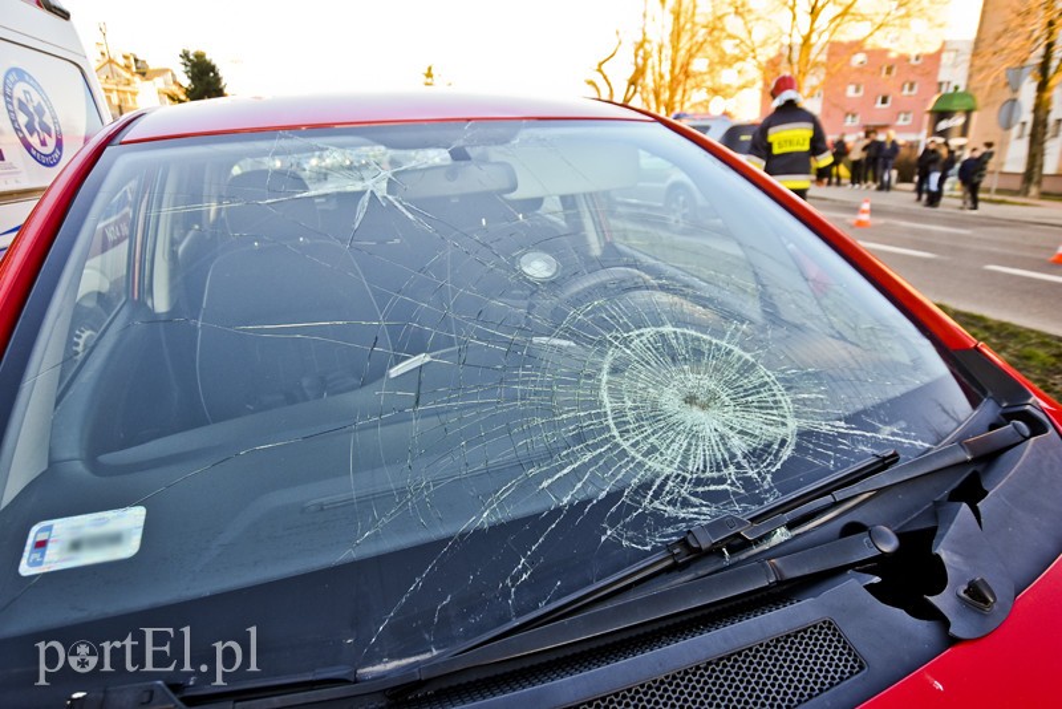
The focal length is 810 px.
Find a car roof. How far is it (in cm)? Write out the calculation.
Location: (356, 112)
Endpoints: (125, 132), (647, 116)
Apparent span = √((647 - 125)² + (132 - 116)²) = 522 px
True span ≈ 108.0 cm
Depth = focal length × true span / apparent span = 810 × 108.0 / 522 = 167.6 cm
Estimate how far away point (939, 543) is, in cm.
124.7
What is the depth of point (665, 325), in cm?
150.9
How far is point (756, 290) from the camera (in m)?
1.60
